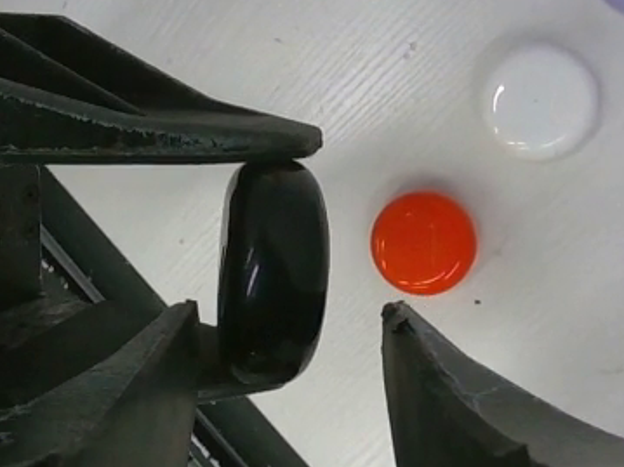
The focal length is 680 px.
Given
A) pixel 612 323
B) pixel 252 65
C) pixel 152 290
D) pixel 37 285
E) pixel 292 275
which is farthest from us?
pixel 152 290

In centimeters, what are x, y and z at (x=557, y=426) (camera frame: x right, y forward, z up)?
(2.9, 8.1, -2.3)

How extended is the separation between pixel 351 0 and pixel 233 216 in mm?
227

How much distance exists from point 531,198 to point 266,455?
19.5 cm

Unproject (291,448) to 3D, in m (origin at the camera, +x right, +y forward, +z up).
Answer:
(-0.011, 0.366, -0.117)

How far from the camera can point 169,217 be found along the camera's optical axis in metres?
0.372

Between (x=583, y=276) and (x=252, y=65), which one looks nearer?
(x=583, y=276)

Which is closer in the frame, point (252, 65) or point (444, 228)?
point (444, 228)

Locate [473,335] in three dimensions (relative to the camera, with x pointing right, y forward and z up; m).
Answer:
(0.077, 0.326, -0.049)

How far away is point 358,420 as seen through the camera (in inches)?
13.77

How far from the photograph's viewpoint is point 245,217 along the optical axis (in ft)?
0.426

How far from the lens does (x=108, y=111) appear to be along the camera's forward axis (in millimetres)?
126

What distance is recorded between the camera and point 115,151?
0.411 ft

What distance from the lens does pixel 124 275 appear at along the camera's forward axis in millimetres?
387

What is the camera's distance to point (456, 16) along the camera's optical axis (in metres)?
0.314

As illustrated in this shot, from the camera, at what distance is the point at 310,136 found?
14.1 centimetres

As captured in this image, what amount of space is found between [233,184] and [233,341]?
31mm

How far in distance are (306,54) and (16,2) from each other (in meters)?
0.182

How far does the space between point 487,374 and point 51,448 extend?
2.43 inches

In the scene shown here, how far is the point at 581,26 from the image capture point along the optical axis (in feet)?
0.976

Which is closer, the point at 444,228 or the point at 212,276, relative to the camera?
the point at 444,228

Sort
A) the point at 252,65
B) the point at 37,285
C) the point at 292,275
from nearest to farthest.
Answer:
the point at 292,275 → the point at 37,285 → the point at 252,65

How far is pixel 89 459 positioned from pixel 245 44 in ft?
0.991
